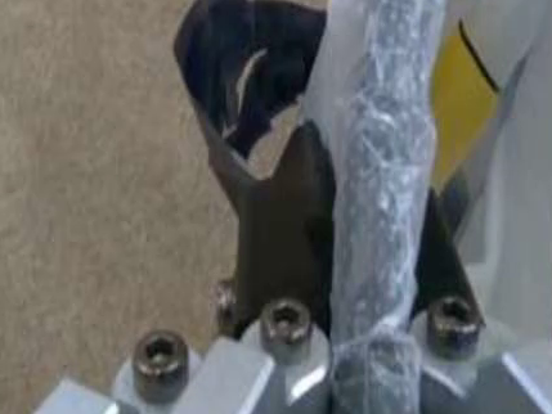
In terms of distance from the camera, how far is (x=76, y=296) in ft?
1.308

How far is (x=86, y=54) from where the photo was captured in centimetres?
44.4

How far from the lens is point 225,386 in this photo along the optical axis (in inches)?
3.28

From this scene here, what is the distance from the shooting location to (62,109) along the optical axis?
0.431m

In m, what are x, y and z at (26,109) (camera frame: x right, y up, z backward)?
(-0.171, 0.050, -0.428)

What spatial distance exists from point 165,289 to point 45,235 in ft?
0.271

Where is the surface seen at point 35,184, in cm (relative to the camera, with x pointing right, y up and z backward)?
(-15.9, 1.1, -41.5)

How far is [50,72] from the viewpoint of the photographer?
0.437 m

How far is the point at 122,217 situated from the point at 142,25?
0.366 ft

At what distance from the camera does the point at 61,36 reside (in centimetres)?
44.5

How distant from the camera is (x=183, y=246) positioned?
0.414 m

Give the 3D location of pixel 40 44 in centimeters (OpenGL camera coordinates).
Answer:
(-16.7, 8.7, -44.2)

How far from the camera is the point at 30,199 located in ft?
1.351

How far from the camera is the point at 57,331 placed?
1.287ft
